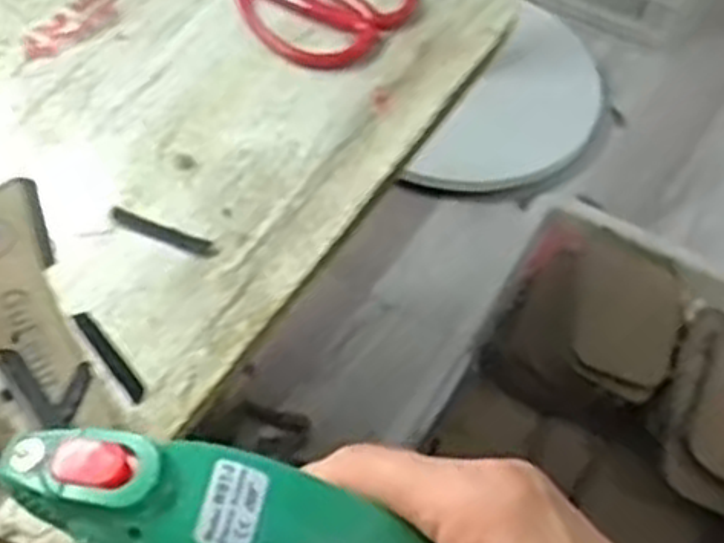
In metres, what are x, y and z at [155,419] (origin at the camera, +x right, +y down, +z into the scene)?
(-0.092, 0.067, 0.477)

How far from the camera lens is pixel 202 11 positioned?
0.644 meters

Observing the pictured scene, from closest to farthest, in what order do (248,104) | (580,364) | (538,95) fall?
(248,104)
(580,364)
(538,95)

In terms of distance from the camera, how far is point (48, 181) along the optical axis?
22.05 inches

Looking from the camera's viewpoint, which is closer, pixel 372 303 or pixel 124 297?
pixel 124 297

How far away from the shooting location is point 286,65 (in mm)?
624

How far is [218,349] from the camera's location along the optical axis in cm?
50.2

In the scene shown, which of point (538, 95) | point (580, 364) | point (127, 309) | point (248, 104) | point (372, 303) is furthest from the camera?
point (538, 95)

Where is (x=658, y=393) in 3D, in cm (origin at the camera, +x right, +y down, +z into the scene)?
(23.8, 9.9, 92.8)

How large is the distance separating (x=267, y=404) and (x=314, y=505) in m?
0.778

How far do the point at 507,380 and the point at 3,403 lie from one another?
0.603 meters

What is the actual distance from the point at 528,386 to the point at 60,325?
0.570 meters

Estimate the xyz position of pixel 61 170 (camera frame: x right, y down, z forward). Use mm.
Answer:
(-161, -54, 564)

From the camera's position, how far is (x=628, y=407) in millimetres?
944

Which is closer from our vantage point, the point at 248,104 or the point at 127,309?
the point at 127,309

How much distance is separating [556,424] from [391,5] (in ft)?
1.475

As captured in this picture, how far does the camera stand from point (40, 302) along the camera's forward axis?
50.5cm

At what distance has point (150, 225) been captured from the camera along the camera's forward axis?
0.543 m

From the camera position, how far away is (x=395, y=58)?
63.2cm

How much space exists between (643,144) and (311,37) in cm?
81.0

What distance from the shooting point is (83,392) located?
1.564ft

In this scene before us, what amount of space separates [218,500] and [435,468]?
0.209 feet

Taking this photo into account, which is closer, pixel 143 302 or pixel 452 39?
pixel 143 302
